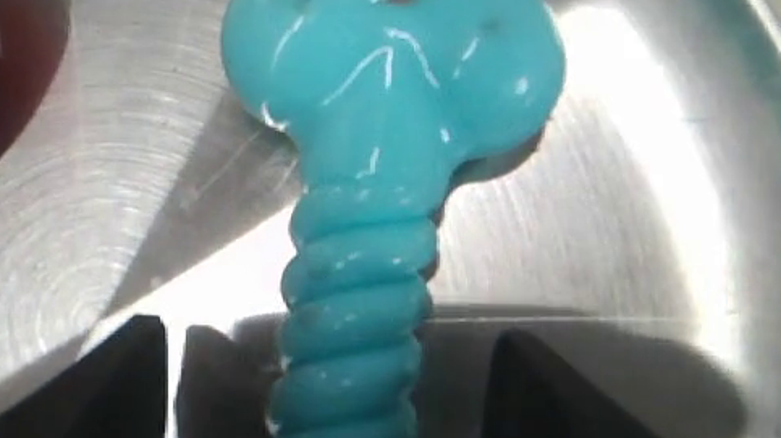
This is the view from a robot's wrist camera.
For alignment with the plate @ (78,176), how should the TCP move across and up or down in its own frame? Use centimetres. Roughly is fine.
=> Left: 5 cm, up: 2 cm
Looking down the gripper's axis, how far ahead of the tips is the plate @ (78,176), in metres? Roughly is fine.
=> 0.04 m
